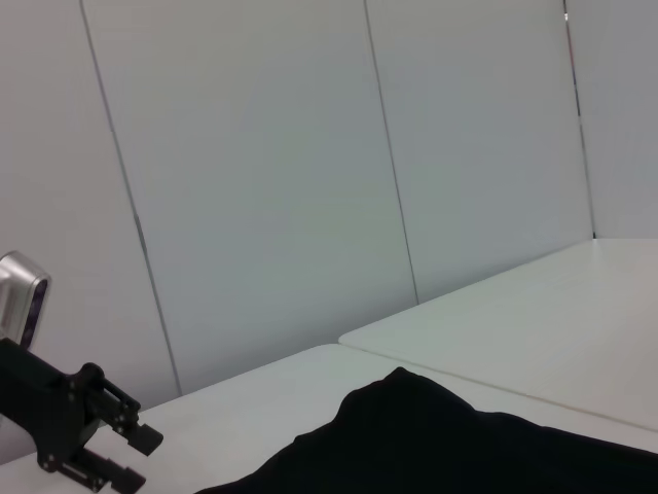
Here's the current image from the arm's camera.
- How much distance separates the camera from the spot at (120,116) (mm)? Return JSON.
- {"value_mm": 772}
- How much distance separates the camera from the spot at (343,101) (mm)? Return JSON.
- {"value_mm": 911}
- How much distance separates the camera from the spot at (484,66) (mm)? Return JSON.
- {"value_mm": 1024}
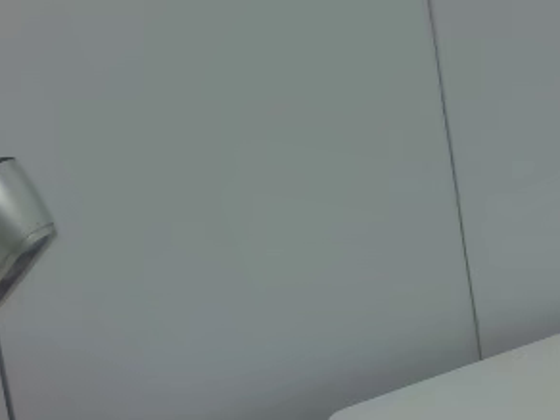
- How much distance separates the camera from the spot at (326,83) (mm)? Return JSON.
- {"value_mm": 910}
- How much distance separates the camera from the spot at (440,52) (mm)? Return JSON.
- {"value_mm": 951}
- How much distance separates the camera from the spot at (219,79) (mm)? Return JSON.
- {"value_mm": 870}
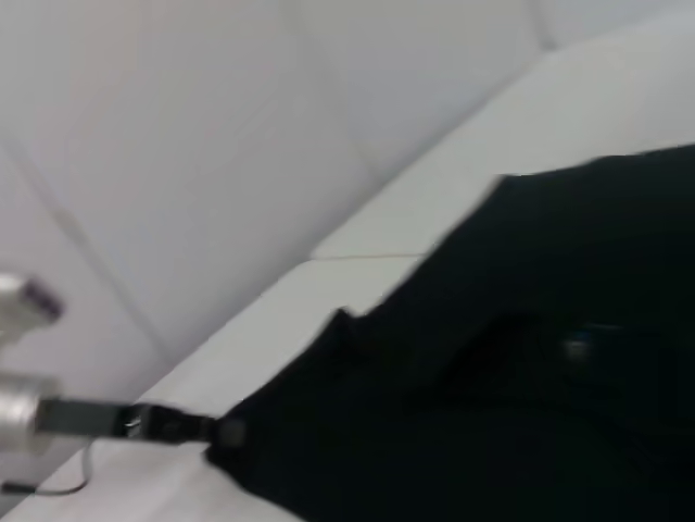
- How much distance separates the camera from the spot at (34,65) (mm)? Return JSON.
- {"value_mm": 753}
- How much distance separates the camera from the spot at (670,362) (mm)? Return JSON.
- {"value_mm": 365}
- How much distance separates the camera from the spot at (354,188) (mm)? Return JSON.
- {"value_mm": 984}
